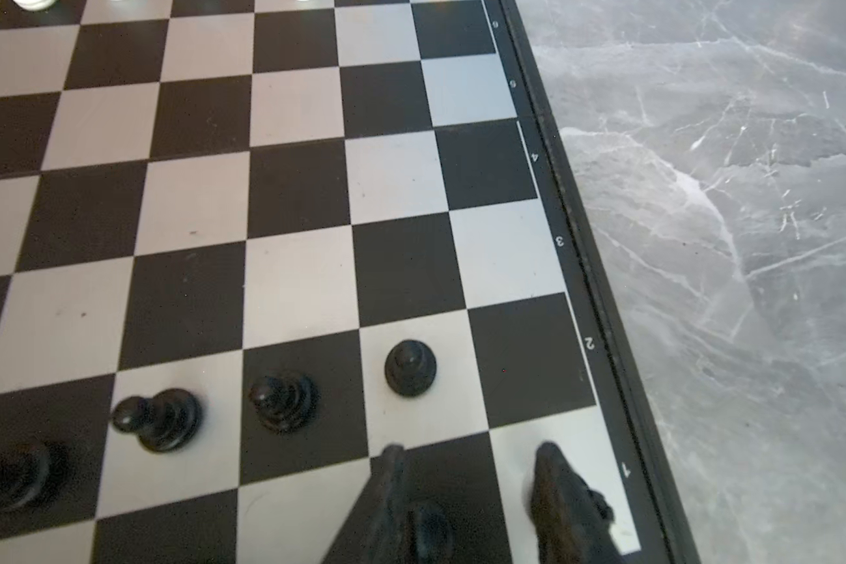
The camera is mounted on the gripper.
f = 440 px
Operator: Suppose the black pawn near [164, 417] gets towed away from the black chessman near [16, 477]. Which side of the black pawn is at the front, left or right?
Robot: right
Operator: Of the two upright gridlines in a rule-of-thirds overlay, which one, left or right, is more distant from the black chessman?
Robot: right
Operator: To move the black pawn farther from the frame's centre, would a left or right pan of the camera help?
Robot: right
